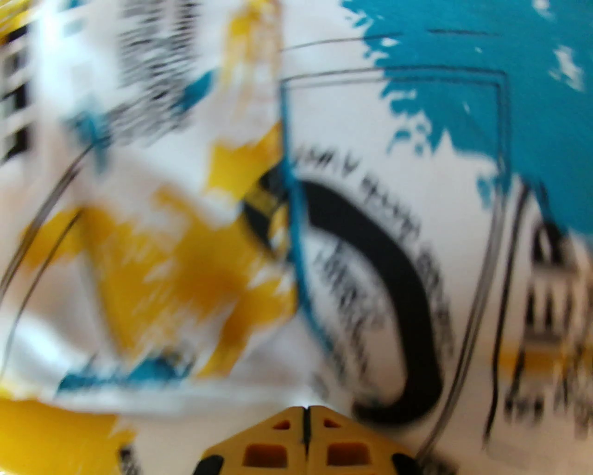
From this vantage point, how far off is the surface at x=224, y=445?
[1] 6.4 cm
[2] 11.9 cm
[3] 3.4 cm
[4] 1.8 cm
[1] 6.4 cm
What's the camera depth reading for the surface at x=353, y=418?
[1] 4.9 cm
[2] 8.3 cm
[2] 8.3 cm
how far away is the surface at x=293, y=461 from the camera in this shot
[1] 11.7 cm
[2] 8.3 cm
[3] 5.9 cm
[3] 5.9 cm
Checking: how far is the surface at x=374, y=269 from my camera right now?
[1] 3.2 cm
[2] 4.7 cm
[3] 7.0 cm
[3] 7.0 cm
